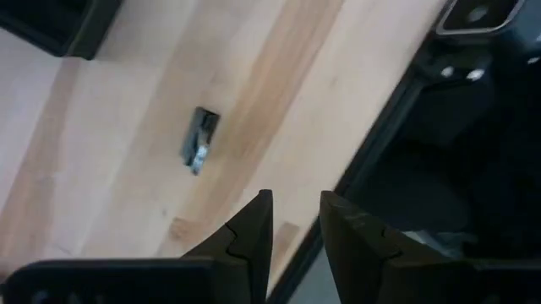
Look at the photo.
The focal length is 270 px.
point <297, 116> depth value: 18.7 cm
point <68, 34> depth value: 11.1 cm
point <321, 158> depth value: 20.2 cm
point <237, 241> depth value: 6.5 cm
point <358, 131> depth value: 20.3 cm
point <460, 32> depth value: 16.4 cm
